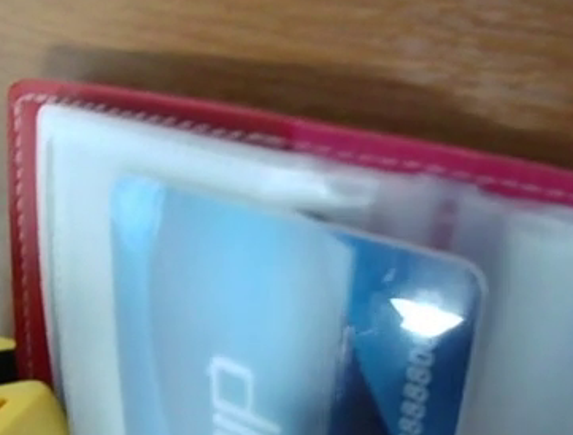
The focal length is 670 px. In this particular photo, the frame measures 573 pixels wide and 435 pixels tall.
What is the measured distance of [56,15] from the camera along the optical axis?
116 mm

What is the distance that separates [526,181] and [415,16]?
2.6cm

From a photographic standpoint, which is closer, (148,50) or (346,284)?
(346,284)

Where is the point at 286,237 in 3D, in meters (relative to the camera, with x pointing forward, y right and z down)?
(0.084, 0.000, 0.003)

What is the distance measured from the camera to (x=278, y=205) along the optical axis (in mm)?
90

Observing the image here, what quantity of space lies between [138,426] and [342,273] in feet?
0.166

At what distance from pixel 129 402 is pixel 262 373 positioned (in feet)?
0.103

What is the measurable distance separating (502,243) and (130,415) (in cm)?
6.8

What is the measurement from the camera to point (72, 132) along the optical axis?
107 millimetres

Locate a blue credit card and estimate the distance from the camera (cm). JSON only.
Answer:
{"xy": [389, 411], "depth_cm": 7.9}

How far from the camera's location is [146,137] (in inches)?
3.89

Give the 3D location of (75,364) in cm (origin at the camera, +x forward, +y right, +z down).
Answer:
(11.6, -3.9, 2.6)

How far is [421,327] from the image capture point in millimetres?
76

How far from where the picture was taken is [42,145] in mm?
112

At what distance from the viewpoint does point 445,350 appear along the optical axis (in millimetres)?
75

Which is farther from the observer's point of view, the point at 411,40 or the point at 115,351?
the point at 115,351

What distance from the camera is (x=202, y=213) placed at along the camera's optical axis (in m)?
0.092
